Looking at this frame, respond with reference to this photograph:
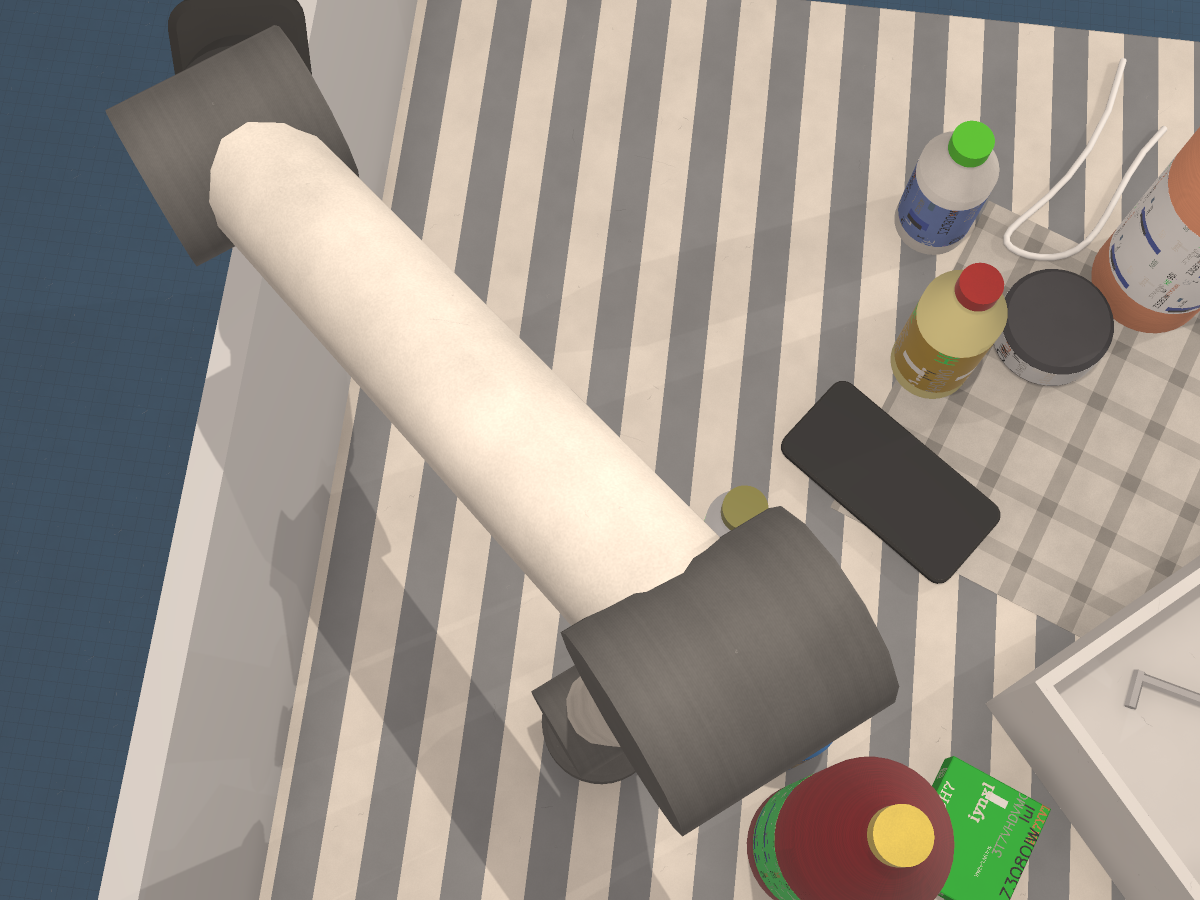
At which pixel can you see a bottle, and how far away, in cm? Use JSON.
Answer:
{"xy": [950, 331], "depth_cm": 98.5}

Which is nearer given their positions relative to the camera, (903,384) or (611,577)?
(611,577)

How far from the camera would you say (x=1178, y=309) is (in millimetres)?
1063

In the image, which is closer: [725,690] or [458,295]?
[725,690]

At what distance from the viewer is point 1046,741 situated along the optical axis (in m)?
0.96

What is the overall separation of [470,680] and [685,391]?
0.888 ft

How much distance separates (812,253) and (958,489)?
218mm

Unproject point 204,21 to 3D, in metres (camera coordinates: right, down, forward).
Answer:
(-0.172, -0.187, 0.625)

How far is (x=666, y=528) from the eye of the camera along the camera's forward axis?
39.0 centimetres

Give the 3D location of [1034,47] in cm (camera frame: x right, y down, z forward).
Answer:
(35.8, -33.1, 118.2)

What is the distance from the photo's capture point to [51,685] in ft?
5.49

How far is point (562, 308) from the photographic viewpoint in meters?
1.11

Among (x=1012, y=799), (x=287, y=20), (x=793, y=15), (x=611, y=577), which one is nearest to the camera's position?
(x=611, y=577)

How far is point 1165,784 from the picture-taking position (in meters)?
1.01

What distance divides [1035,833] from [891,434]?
11.83 inches

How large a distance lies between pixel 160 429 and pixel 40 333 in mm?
204

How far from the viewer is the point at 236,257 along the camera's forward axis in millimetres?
820

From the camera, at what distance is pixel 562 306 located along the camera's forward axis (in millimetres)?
1113
